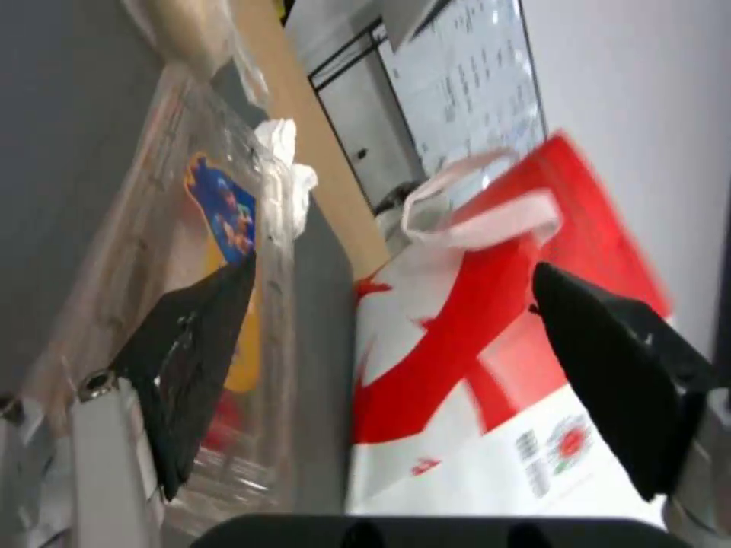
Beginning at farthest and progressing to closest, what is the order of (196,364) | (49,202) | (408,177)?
(408,177), (49,202), (196,364)

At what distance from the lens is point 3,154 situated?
15.3 cm

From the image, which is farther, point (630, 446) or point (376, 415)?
point (376, 415)

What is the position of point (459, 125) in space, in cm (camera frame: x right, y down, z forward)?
(77.7, -92.5, 302.0)

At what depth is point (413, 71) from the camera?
279.3 centimetres

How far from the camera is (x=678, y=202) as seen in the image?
9.935 feet

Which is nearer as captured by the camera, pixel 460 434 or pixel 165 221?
pixel 165 221

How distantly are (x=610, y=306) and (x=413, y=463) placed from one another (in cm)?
23.5

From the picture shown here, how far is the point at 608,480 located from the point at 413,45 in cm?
277.9

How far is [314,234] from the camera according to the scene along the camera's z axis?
44.9cm

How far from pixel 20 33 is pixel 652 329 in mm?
269

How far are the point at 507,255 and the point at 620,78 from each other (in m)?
3.016

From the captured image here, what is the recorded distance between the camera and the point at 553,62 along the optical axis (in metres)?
2.540

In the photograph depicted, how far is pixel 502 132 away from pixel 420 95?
2.310ft

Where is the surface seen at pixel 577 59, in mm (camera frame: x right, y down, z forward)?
(1474, -1121, 2533)

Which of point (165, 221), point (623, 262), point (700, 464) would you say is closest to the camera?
point (700, 464)

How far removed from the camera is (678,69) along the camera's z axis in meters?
2.556

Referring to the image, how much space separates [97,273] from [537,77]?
2987mm

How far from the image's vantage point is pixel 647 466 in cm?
8.0

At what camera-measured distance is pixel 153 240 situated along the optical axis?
0.698 ft

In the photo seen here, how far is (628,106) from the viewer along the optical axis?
267.5 cm

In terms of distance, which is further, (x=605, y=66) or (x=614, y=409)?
(x=605, y=66)

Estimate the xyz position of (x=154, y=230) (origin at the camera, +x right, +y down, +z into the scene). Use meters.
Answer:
(-0.123, -0.019, 0.215)
